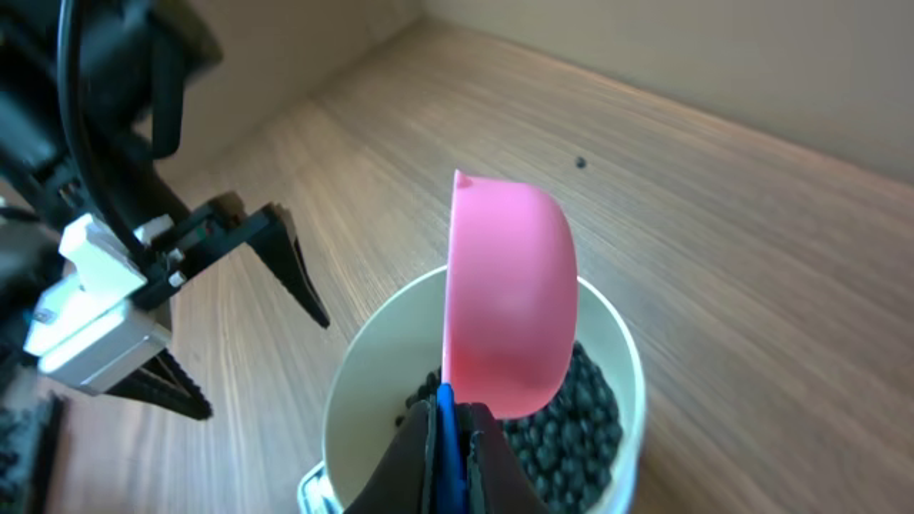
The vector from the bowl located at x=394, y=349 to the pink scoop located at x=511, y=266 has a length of 7 inches.
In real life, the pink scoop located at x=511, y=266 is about 3 inches long.
